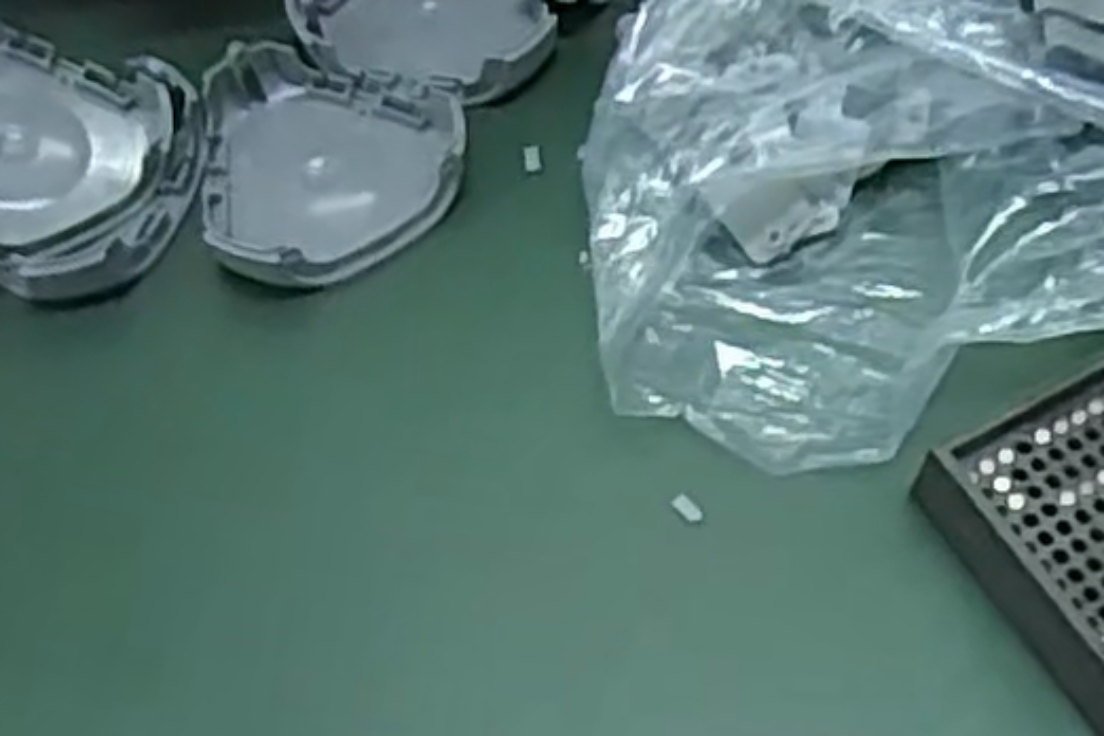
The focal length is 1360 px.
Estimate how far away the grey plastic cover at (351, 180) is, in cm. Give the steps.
Endpoints: (203, 165), (464, 165)
Physical span ≈ 7.7 cm
Span in pixels = 464 - 203 = 261 px
Distance from the camera = focal length × physical span / span in pixels = 1360 × 7.7 / 261 = 40.1 cm
